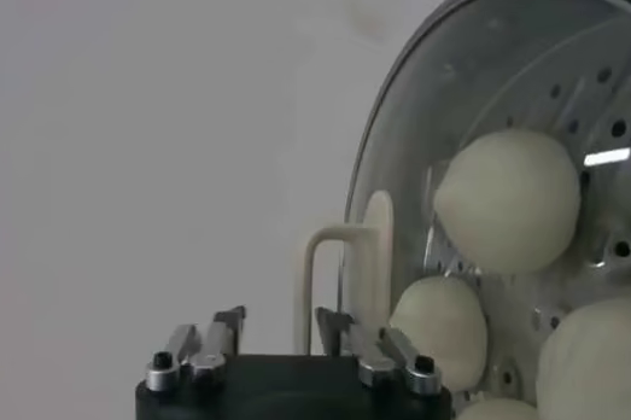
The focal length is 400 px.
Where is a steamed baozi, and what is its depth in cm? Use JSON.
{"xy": [507, 199], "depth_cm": 20.1}
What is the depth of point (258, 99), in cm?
52.9
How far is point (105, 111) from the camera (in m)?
0.504
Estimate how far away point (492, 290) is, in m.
0.278
